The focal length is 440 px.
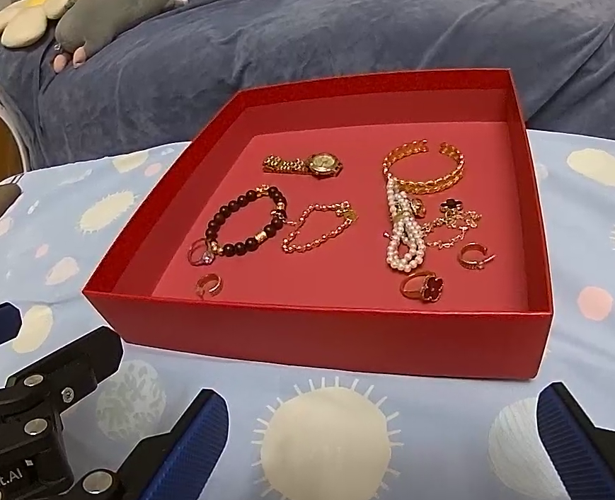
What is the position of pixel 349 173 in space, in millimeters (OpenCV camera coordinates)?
(31, -58, 325)

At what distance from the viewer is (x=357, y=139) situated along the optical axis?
35.5 centimetres

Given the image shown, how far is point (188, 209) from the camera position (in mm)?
323

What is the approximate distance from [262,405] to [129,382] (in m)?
0.09

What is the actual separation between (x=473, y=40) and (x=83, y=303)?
674mm

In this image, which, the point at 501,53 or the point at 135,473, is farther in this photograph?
the point at 501,53

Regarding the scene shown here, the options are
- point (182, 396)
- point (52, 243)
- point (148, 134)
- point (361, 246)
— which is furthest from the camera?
point (148, 134)

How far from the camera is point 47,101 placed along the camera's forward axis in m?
1.02

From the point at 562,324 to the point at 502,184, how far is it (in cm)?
11.6

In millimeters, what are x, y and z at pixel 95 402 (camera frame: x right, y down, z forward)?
(-132, 89, 231)

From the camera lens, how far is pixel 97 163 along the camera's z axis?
47.3 centimetres

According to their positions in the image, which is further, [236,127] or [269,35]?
[269,35]

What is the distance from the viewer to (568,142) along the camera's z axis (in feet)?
0.96

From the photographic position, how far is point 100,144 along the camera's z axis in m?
1.02

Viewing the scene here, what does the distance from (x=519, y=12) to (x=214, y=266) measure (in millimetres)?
661

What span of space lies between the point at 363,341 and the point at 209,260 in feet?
0.47

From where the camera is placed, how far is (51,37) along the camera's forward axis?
1.03 m

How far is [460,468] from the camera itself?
0.518ft

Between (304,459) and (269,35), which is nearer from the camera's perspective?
(304,459)

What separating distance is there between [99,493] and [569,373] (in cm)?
19.3

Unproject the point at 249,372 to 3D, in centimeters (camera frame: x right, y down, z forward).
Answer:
(-3.1, 6.3, 22.0)

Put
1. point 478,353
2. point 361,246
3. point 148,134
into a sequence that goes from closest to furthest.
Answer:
point 478,353 → point 361,246 → point 148,134

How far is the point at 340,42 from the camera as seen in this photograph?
2.353ft
